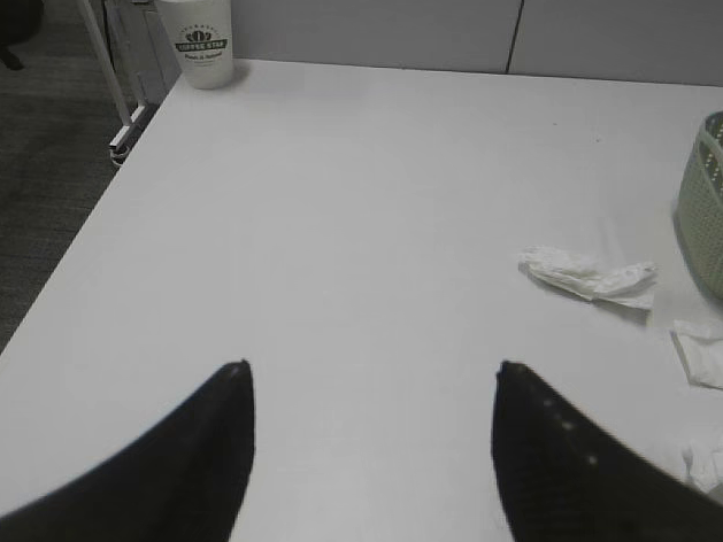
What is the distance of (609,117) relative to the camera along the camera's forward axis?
0.639 metres

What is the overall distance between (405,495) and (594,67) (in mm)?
569

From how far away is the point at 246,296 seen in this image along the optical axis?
44.7 cm

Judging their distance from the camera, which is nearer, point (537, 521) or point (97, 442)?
point (537, 521)

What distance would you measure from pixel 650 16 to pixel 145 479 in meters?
0.731

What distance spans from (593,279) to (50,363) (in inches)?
16.15

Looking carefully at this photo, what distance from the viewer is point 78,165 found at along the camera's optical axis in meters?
1.544

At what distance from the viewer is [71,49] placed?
1963 mm

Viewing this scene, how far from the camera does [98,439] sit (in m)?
0.366

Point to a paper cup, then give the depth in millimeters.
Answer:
(200, 44), 617 millimeters

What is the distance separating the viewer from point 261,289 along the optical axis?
453mm

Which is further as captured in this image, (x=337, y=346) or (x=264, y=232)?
(x=264, y=232)

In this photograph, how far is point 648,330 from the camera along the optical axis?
0.432m

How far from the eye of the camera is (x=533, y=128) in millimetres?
622

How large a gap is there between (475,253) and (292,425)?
217mm

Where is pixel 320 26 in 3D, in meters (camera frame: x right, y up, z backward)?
(-0.050, 0.294, -0.675)

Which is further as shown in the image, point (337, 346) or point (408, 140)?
point (408, 140)

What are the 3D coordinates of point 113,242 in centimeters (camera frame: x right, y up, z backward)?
(-21.1, 2.4, -48.3)
